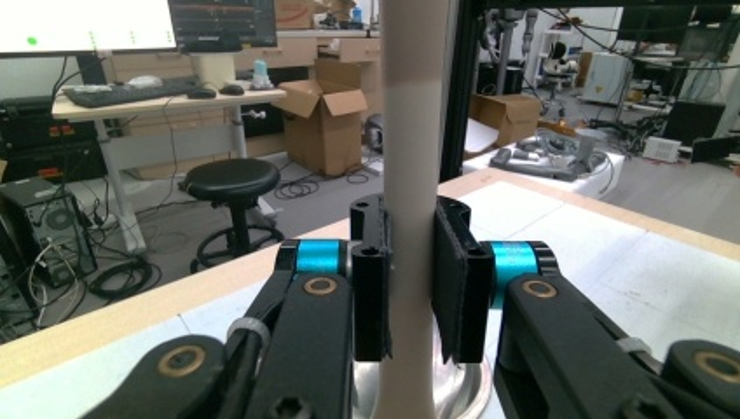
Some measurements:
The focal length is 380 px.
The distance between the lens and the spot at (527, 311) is 0.065 meters.
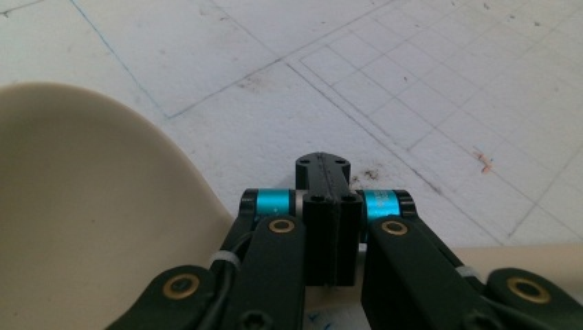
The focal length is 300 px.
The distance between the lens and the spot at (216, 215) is 0.094 meters.
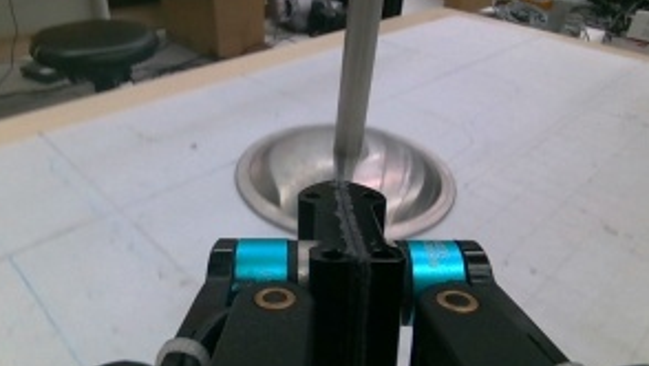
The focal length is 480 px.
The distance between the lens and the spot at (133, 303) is 0.225 meters.
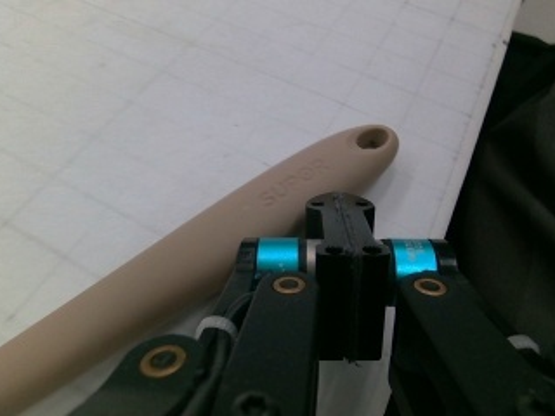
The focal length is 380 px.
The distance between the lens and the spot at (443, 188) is 0.128 meters.
